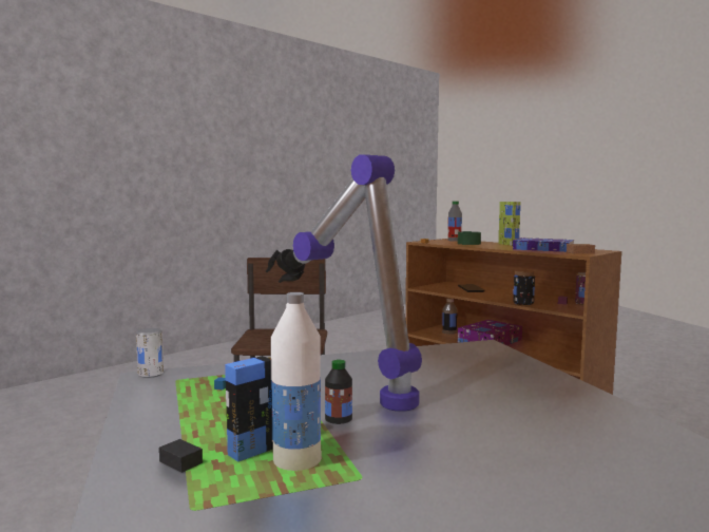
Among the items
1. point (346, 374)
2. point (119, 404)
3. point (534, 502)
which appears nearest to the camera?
point (534, 502)

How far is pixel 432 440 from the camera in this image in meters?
1.111

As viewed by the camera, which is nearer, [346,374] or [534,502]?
[534,502]

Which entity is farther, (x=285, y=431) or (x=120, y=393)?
(x=120, y=393)

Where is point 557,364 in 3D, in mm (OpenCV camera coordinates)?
(712, 346, 1942)

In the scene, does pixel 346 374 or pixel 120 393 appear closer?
pixel 346 374

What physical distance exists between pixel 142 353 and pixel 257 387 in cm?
58.8

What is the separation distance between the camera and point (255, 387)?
1.033 m

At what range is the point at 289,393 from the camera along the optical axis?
97.3 cm

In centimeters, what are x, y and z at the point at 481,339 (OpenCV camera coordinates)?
(49.4, 28.5, 215.5)

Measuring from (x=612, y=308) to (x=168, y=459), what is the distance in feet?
5.192

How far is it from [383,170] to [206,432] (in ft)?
2.246

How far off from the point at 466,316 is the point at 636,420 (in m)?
1.280

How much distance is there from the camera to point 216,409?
1276 millimetres

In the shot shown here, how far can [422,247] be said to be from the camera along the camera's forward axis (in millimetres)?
2398

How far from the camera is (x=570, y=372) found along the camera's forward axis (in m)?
1.867

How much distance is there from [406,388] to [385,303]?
0.202m

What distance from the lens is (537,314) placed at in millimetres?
2228

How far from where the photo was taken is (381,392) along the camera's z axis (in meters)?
1.291

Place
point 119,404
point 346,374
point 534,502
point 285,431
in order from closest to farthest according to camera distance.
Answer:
point 534,502
point 285,431
point 346,374
point 119,404

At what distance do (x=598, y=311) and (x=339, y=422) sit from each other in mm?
1114

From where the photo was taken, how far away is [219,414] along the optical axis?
1.246 meters

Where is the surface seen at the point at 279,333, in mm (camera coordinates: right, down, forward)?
(-132, 117, 978)
